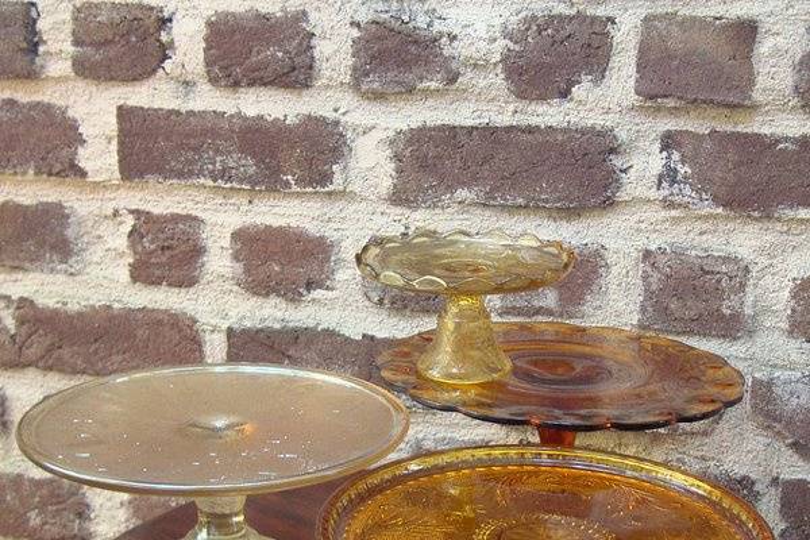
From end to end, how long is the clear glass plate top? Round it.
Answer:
0.3 metres.
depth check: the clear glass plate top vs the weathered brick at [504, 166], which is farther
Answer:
The weathered brick.
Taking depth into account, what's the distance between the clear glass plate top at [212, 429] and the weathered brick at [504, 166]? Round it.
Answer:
0.5 metres.
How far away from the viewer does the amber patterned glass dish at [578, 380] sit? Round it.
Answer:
1.5 metres.
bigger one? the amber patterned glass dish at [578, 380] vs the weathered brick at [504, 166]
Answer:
The amber patterned glass dish.
